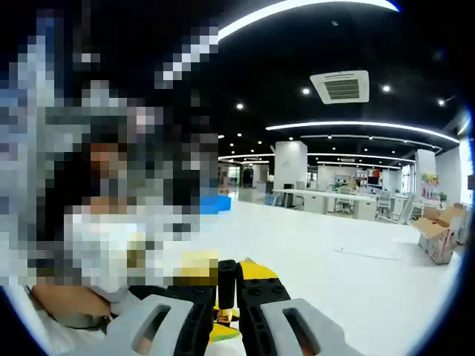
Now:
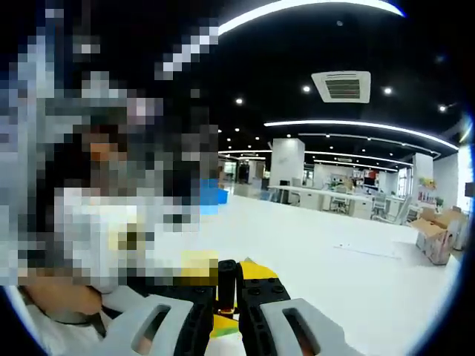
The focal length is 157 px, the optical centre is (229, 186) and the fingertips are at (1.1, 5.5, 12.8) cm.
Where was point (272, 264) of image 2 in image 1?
[271, 264]
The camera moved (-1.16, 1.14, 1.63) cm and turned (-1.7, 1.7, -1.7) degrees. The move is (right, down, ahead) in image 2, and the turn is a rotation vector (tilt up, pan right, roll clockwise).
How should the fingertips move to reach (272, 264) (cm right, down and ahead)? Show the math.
Same point in image 1: (271, 264)
Lens distortion: too large to triangulate
Depth ≈ 32.8 cm
Right of the camera ≈ 10.1 cm
Down from the camera ≈ 18.3 cm
From the fingertips = (right, down, depth) − fingertips = (10.1, 18.3, 32.8) − (1.1, 5.5, 12.8) = (9.0, 12.8, 20.0) cm
Is that point where the fingertips would close? no
